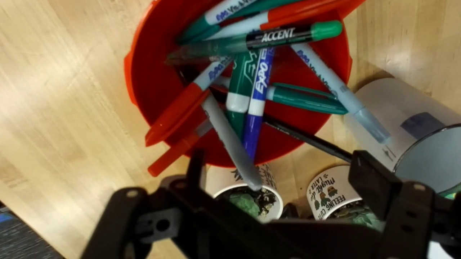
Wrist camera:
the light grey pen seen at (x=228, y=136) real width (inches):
0.5
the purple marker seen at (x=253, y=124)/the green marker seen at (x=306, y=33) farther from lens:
purple marker
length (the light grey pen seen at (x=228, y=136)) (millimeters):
76
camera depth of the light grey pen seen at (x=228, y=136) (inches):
7.1
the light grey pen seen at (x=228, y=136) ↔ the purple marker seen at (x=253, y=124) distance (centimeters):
2.4
